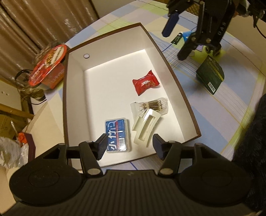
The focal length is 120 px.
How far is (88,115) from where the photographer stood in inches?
13.78

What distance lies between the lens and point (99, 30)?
508 millimetres

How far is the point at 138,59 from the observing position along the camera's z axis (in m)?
0.39

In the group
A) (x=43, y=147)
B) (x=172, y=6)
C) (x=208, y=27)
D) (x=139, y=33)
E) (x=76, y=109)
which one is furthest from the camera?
(x=43, y=147)

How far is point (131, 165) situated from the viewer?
28.0 centimetres

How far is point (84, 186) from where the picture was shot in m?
0.05

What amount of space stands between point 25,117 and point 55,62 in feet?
2.60

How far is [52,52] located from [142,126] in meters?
0.44

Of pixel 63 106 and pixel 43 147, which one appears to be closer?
pixel 63 106

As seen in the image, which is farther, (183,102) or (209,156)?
(183,102)

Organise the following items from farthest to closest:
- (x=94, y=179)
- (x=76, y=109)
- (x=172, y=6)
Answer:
(x=76, y=109)
(x=172, y=6)
(x=94, y=179)

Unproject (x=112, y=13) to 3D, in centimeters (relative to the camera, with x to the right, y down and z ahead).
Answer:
(-10.7, -53.5, 55.8)

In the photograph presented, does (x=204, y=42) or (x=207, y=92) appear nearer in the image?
(x=204, y=42)

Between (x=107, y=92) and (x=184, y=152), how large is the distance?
31.4 cm

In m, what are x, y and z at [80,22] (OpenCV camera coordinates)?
(-0.622, -1.033, 1.159)

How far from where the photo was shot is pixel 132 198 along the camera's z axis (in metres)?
0.04

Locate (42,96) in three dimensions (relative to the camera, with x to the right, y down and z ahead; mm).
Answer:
(-736, -87, 846)

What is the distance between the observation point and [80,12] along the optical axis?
3.461ft

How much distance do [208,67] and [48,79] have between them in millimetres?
519

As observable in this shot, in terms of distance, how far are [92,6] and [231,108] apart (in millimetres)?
1618

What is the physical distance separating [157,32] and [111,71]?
246 millimetres

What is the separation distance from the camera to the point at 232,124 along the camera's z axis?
0.26 metres

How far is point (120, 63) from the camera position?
15.57 inches
